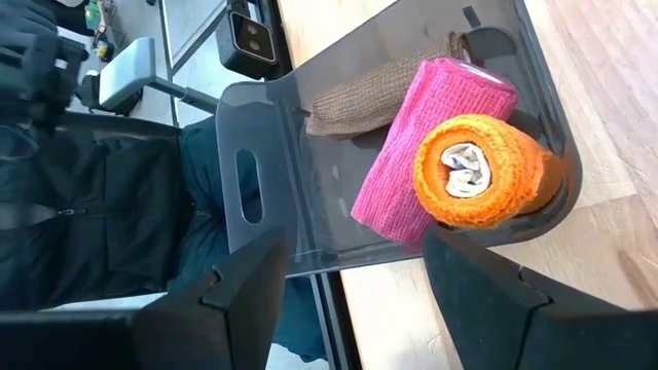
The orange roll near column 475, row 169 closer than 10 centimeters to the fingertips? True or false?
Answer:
True
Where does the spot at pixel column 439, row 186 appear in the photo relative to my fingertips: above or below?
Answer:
Above
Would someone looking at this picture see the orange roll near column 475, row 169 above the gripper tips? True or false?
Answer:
True
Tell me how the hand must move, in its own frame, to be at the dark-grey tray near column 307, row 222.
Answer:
2.8 centimeters left / 7.3 centimeters down / 15.4 centimeters forward
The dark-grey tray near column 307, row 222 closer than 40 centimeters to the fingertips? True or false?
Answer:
True
